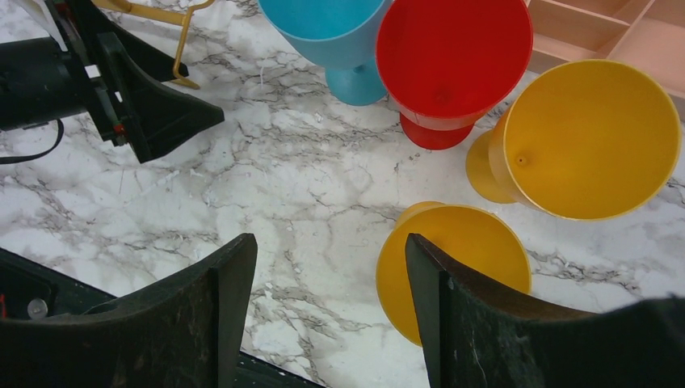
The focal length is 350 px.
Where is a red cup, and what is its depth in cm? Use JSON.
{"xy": [455, 44], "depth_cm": 22.9}
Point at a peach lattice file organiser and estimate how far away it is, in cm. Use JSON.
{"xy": [645, 44], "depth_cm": 30.0}
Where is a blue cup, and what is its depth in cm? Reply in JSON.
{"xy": [329, 27], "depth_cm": 27.8}
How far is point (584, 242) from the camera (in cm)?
32.9
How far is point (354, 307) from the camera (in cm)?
37.1
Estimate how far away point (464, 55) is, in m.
0.231
